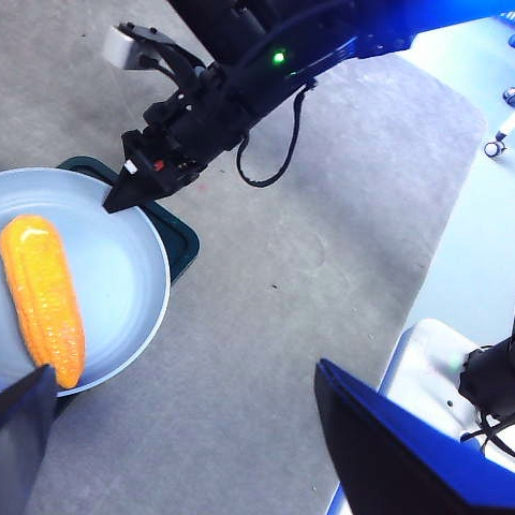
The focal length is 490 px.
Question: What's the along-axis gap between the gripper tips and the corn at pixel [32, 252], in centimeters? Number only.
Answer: 26.7

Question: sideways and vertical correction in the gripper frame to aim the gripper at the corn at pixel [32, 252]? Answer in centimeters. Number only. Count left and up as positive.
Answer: 12.6, -6.3

